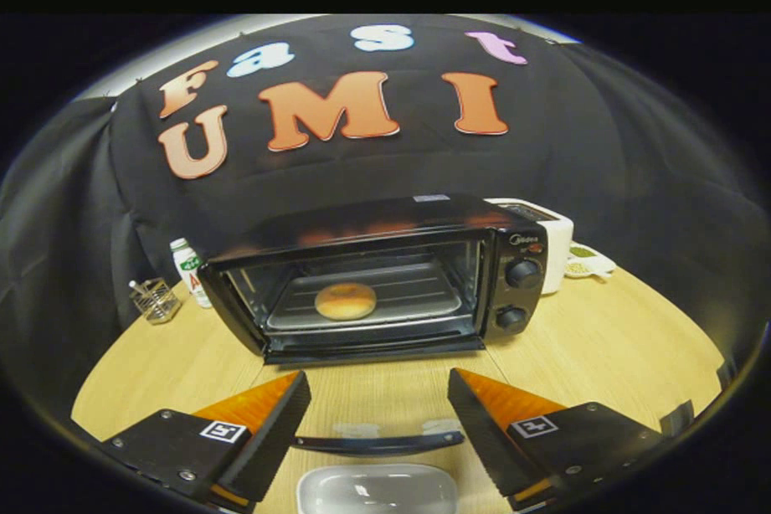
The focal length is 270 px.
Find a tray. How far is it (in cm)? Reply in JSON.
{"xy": [420, 291], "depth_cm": 36.5}
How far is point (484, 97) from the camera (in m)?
0.59
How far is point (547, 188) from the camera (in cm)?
74.4
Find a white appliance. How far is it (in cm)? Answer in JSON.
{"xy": [556, 235], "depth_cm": 35.2}
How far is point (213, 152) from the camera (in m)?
0.72
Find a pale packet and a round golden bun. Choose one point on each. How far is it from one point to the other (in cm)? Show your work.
Pale packet: pixel (588, 262), depth ≈ 48.6 cm
Round golden bun: pixel (345, 300), depth ≈ 33.5 cm
Offset in the image plane ≈ 52.8 cm
Depth offset = 48.6 − 33.5 = 15.1 cm
Distance = √(offset in the image plane² + depth offset²) = √(52.8² + 15.1²) = 54.9 cm
